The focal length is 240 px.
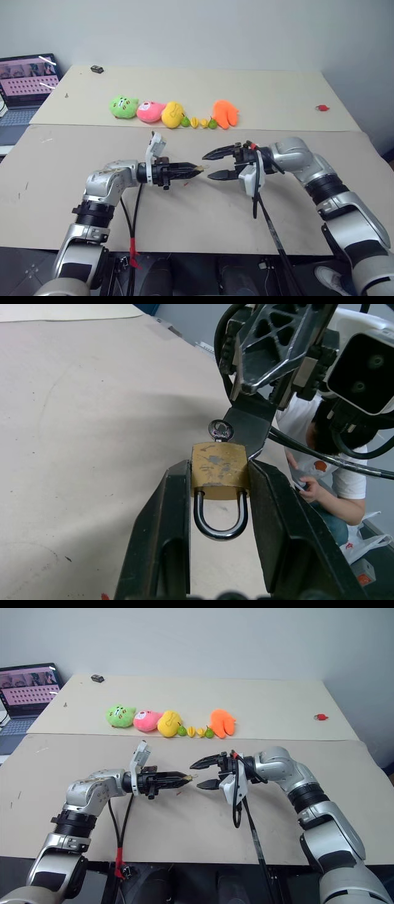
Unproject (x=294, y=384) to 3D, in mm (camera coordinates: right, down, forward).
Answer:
(60, -41, 147)

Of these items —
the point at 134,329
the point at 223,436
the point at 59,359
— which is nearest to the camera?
the point at 223,436

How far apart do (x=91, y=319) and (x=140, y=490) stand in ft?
1.038

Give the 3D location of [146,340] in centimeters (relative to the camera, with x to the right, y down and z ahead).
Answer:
(-8.7, -20.1, 43.5)

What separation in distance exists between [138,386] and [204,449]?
0.730 feet

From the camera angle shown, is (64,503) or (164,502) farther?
(64,503)

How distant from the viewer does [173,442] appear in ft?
0.828

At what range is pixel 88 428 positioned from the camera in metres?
0.201

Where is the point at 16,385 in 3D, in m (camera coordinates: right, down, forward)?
(-0.142, -0.054, 0.192)

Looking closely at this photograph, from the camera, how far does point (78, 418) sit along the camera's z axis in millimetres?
201

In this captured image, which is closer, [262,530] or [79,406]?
[262,530]

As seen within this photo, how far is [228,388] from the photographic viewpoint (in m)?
0.196

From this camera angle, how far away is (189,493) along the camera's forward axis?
0.075 meters

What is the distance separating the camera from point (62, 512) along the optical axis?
0.140 m

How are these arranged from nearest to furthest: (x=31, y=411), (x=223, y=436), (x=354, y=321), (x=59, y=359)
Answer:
(x=223, y=436) < (x=354, y=321) < (x=31, y=411) < (x=59, y=359)

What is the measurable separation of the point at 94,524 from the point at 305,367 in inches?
6.05

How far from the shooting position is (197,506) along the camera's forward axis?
8.8cm

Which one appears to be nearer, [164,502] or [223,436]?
[164,502]

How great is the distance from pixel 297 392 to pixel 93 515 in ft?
0.478

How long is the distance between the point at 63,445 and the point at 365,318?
20.8 cm

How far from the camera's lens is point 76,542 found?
0.432 ft

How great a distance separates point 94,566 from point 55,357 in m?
0.215

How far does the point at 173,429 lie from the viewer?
0.892 ft
